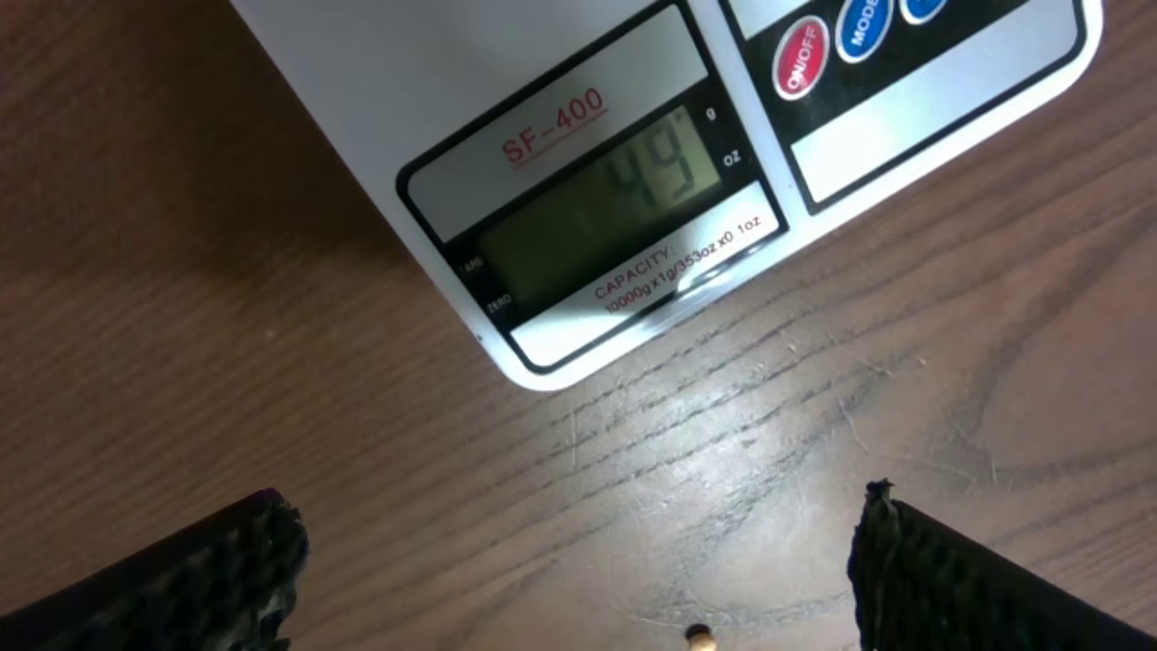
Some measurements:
> What's the actual width across the display? Tell me briefly.
Maybe 0.7 in.
> how long the display is? Answer in a sentence.
I'd guess 2.0 in.
> Could you estimate how far the display is from the camera? Tell me briefly.
Maybe 5.1 in.
> Need depth of the white rounded-rectangular digital scale from the camera. Tell me briefly.
Close to 4.8 in.
> Find the distance between the white rounded-rectangular digital scale at (604, 150) and the display at (548, 245). Tell me briefly.
Looks like 0.9 in.
